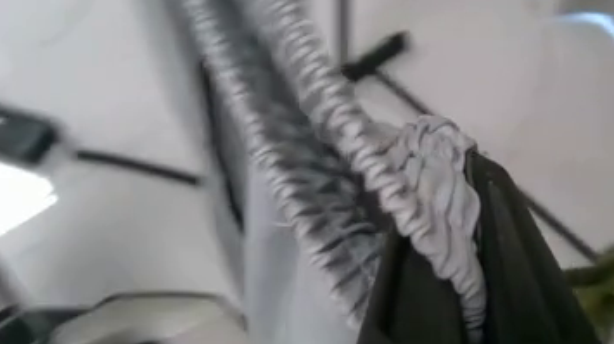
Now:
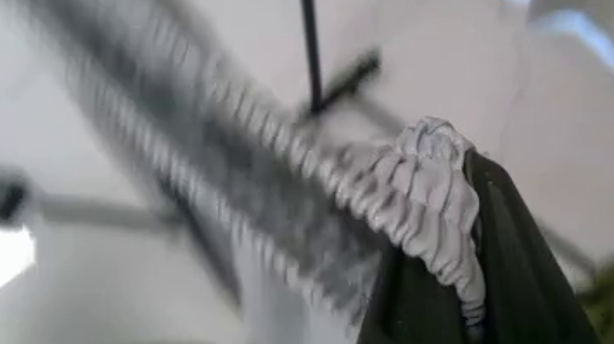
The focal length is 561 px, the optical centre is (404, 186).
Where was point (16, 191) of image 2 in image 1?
[47, 138]
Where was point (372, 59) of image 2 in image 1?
[398, 42]
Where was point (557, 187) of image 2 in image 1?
[570, 180]
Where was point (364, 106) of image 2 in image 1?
[387, 84]
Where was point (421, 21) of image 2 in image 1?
[450, 7]
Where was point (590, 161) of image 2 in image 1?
[605, 158]
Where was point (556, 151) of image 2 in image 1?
[572, 144]
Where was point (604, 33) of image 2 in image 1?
out of view
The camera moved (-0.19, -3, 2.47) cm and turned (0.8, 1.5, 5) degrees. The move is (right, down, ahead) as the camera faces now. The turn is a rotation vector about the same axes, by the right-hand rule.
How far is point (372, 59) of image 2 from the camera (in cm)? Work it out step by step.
Match in image 1: (398, 42)
Lens distortion: small
With the camera's turn undone = (398, 42) rotated by (-0.8, -1.5, -5) degrees = (371, 52)
Parallax in y = 52 − 59 = -7 px, too small to triangulate
Depth ≈ 132.5 cm
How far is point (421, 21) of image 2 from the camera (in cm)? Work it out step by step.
Match in image 1: (450, 7)
Lens distortion: small
With the camera's turn undone = (450, 7) rotated by (-0.8, -1.5, -5) degrees = (420, 13)
Parallax in y = 13 − 21 = -8 px, too small to triangulate
Depth ≈ 144.0 cm
